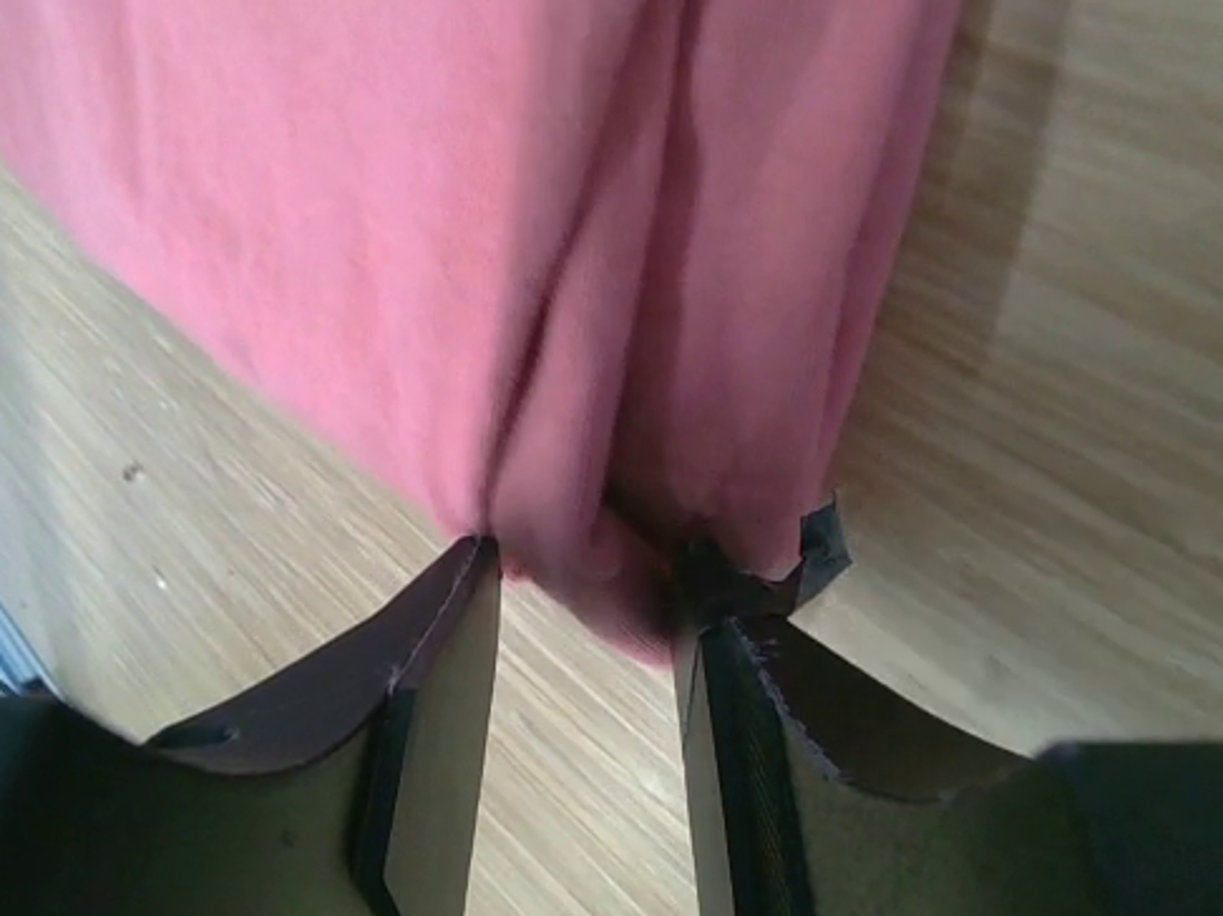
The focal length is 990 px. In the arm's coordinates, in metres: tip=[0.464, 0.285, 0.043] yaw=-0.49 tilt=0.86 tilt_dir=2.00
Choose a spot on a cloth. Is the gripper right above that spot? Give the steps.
Cloth: at (509, 147)
Spot straight below the gripper: (581, 560)
Error right in the image ≈ -0.001 m
Error up in the image ≈ 0.061 m
Image right, in the arm's axes = (cos(yaw), sin(yaw)) = (cos(-0.49), sin(-0.49)) = (0.882, -0.471)
Image up, in the arm's axes = (-sin(yaw), cos(yaw)) = (0.471, 0.882)
Move = error right · image right + error up · image up = -0.001 · (0.882, -0.471) + 0.061 · (0.471, 0.882) = (0.028, 0.054) m
New position = tip + move = (0.464, 0.285) + (0.028, 0.054) = (0.492, 0.339) m
Length of the move = √(0.028² + 0.054²) = 0.061 m
Lined up (within 0.02 m)? 0.061 ≥ 0.02, so no
